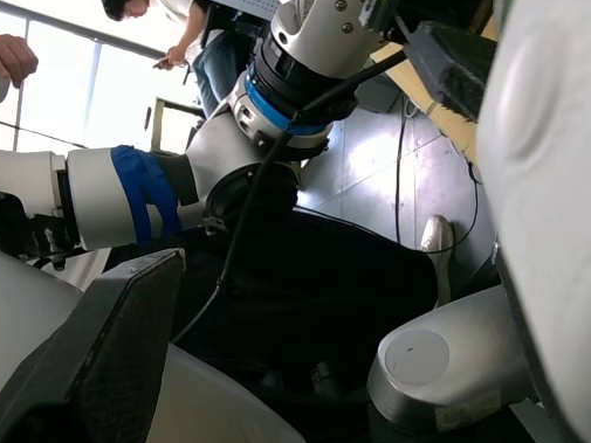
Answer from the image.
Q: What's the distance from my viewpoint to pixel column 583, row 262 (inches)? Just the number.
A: 2.4
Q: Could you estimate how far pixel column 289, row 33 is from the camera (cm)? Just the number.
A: 24.6
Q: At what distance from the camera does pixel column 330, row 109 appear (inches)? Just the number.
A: 11.0
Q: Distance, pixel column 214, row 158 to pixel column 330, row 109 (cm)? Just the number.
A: 8.3
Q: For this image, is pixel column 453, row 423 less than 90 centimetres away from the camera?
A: yep
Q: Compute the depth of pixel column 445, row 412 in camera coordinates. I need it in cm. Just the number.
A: 38.0
